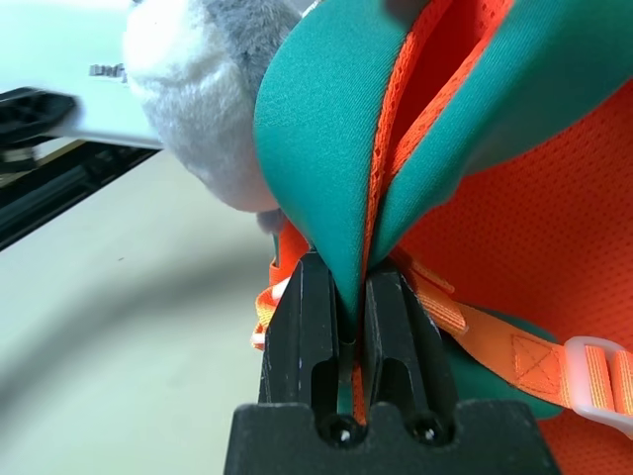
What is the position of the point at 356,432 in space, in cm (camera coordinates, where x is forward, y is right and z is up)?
(6.4, 0.7, -3.2)

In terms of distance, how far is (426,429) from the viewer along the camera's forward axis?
0.218ft

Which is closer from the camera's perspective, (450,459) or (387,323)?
(450,459)

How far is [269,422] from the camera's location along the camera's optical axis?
0.061 metres

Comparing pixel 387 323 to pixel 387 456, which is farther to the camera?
pixel 387 323

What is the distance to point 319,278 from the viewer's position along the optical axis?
0.097 m

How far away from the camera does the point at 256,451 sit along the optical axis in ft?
0.186

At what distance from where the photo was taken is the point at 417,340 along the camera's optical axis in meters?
0.088

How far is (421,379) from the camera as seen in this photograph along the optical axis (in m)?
0.077

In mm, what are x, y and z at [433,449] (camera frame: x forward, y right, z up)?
(60, 19, -33)

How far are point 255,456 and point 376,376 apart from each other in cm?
3.6

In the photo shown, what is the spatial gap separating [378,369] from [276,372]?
0.022m

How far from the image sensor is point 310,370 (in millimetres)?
75

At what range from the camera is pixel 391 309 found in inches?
3.65

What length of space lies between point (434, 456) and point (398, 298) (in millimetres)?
41

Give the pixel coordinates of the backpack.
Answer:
(336, 139)
